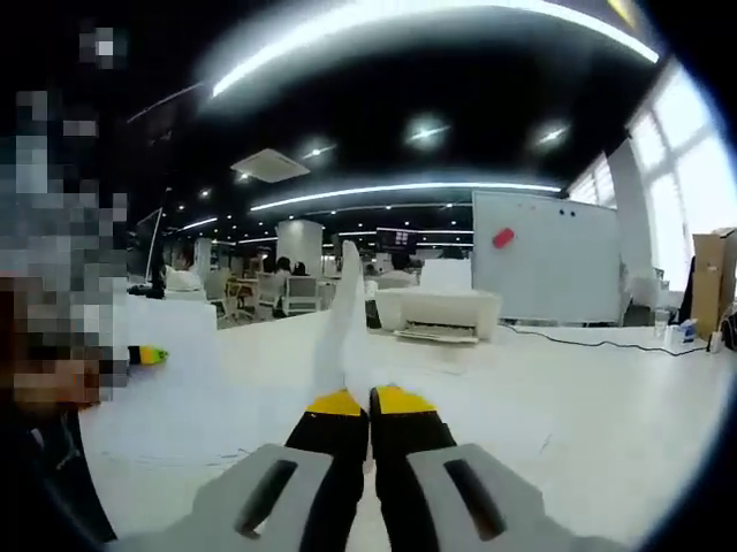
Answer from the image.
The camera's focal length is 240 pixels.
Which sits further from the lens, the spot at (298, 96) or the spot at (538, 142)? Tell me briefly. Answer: The spot at (538, 142), it's more distant.
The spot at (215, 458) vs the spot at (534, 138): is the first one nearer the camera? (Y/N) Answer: Y
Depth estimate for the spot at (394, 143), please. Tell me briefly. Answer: Around 2.99 m.
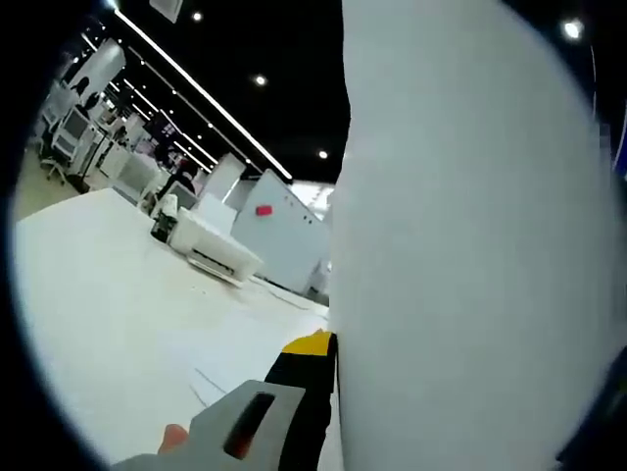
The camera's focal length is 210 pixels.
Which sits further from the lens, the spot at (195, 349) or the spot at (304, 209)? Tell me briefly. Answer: The spot at (304, 209), it's more distant.
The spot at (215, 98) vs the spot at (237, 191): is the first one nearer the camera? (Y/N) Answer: Y
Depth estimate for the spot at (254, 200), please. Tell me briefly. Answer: Around 1.17 m.
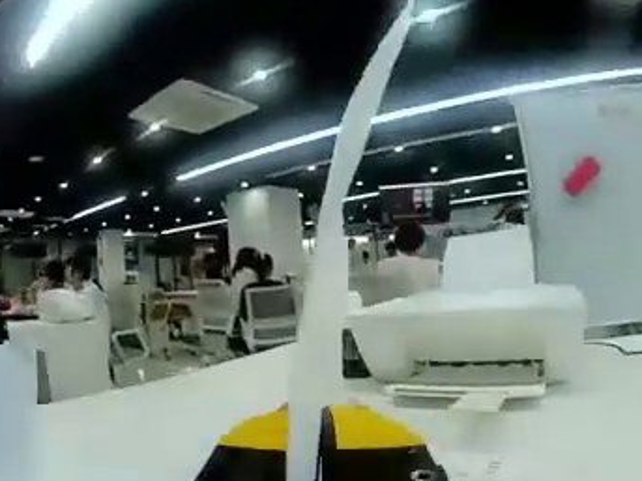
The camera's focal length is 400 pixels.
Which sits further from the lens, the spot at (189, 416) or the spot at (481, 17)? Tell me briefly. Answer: The spot at (481, 17), it's more distant.
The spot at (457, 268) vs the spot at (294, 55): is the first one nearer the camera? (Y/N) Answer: Y
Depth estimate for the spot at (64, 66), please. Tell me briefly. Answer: Around 2.50 m.
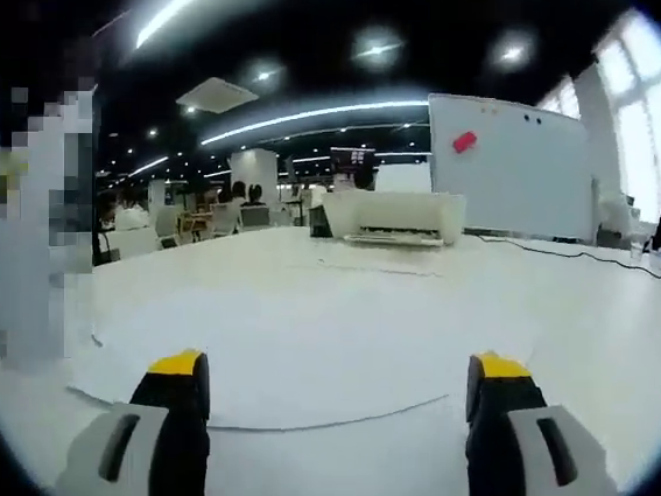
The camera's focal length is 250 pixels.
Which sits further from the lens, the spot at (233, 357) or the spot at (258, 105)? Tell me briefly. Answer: The spot at (258, 105), it's more distant.
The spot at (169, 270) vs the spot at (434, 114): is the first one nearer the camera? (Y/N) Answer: Y
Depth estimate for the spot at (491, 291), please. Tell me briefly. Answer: Around 0.29 m.
